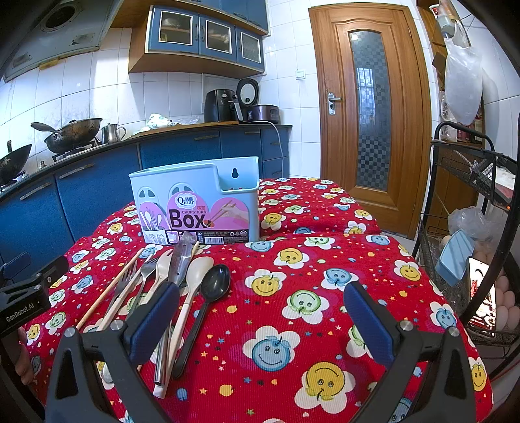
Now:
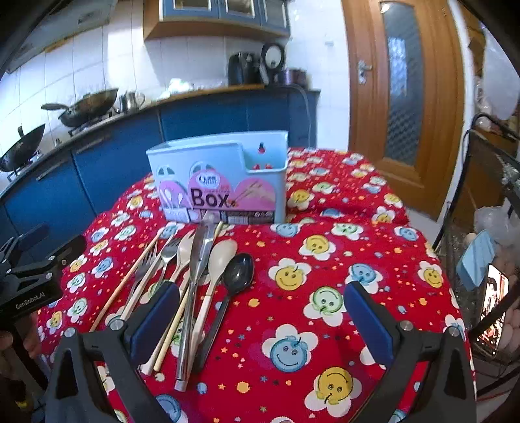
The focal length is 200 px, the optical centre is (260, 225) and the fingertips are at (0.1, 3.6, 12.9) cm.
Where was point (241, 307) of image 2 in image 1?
[219, 313]
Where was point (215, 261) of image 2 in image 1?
[193, 274]
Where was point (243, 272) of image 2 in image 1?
[220, 281]
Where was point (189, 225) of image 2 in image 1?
[167, 246]
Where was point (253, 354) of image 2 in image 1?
[234, 356]
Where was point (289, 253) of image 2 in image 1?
[264, 265]
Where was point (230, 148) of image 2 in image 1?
[206, 170]
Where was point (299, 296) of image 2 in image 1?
[276, 300]
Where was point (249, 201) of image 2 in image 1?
[224, 221]
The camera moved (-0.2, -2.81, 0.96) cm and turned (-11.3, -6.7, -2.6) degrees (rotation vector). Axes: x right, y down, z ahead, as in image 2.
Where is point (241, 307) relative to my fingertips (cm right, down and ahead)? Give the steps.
Same point in image 1: (219, 313)
Lens distortion: small
Without the rotation = (219, 313) rotated by (11.3, 6.7, 2.6) degrees = (242, 267)
Shift in y = 267 − 307 = -40 px
Pixels from centre = 267 − 225 = 42 px
Depth = (focal length × move down − pixels from centre × move ahead) ÷ shift = (200 × (-2.81) − 42 × 0.96) ÷ (-40) = (-562 − 40.32) ÷ (-40) = -602.32 ÷ (-40) = 15.1 cm
Right of the camera ≈ -1.6 cm
Down from the camera ≈ 6.5 cm
From the fingertips = (right, down, depth) − fingertips = (-1.6, 6.5, 15.1) − (0.1, 3.6, 12.9) = (-1.7, 2.9, 2.2) cm
Between the fingers? no
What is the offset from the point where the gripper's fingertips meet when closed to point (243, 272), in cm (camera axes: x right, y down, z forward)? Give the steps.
Same point in image 1: (220, 281)
Lens distortion: small
Without the rotation = (220, 281) rotated by (11.3, 6.7, 2.6) degrees = (243, 238)
Shift in y = 238 − 272 = -34 px
Pixels from centre = 238 − 225 = 13 px
Depth = (focal length × move down − pixels from centre × move ahead) ÷ shift = (200 × (-2.81) − 13 × 0.96) ÷ (-34) = (-562 − 12.48) ÷ (-34) = -574.48 ÷ (-34) = 16.9 cm
Right of the camera = (x − centre x) × depth ÷ focal length = (243 − 260) × 16.9 ÷ 200 = -1.4 cm
Down from the camera = (y − centre y) × depth ÷ focal length = (272 − 225) × 16.9 ÷ 200 = 4.0 cm
From the fingertips = (right, down, depth) − fingertips = (-1.4, 4.0, 16.9) − (0.1, 3.6, 12.9) = (-1.5, 0.4, 4.0) cm
Between the fingers? no
